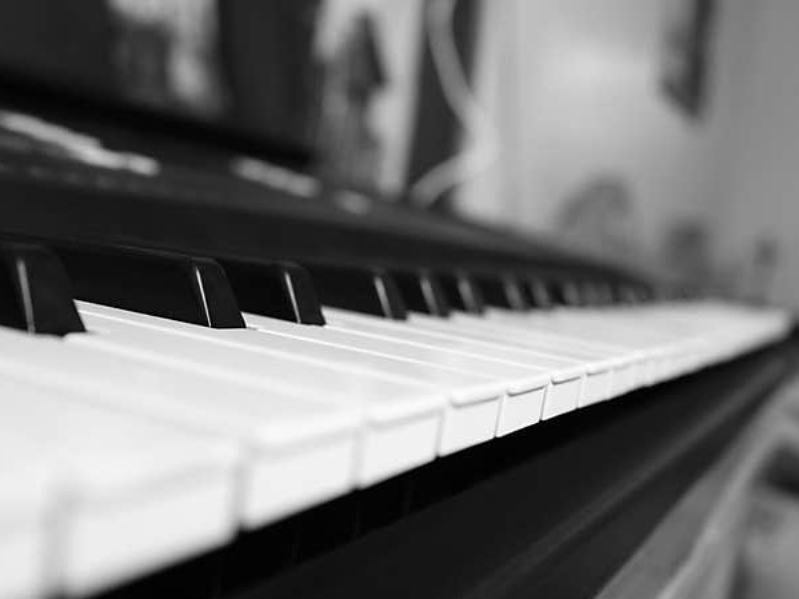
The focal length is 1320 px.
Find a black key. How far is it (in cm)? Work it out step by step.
Position in the image: (152, 283)
Opposite edges: (54, 248), (238, 304)
Span in pixels = sqrt((238 - 54)**2 + (304 - 248)**2) = 192 px
Actual span ~ 4.9 cm
Depth = focal length * actual span / span in pixels = 1320 * 4.9 / 192 = 33.7 cm
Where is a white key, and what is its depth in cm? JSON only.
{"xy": [187, 399], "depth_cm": 23.5}
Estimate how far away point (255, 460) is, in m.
0.222
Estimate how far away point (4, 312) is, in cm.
27.9
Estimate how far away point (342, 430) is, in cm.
24.0
